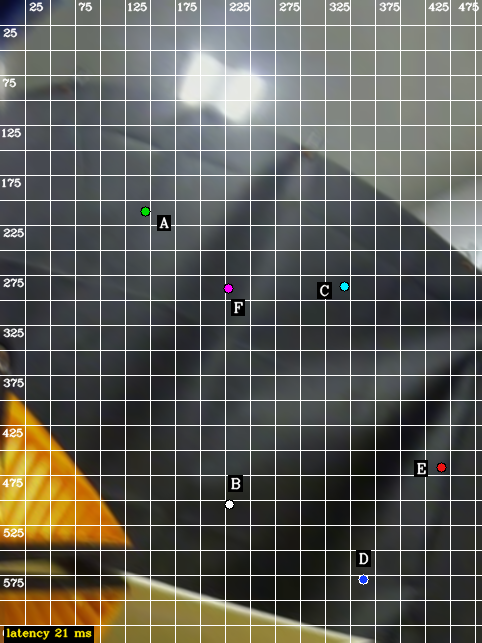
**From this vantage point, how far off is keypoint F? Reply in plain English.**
Measured from the camera, keypoint F is 97.1 centimeters away.

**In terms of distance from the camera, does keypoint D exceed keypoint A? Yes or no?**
no

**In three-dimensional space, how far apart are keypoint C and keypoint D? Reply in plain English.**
Measured point to point, keypoint C and keypoint D are 66.4 centimeters apart.

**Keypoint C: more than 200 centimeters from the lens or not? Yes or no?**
no

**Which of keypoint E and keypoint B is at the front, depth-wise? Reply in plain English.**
The nearer to the camera, of keypoint E and keypoint B, is keypoint B.

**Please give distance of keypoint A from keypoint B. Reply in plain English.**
In the real scene, keypoint A and keypoint B are separated by 65.1 centimeters, point to point.

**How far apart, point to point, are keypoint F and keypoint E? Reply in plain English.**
The distance from keypoint F to keypoint E is 68.2 centimeters.

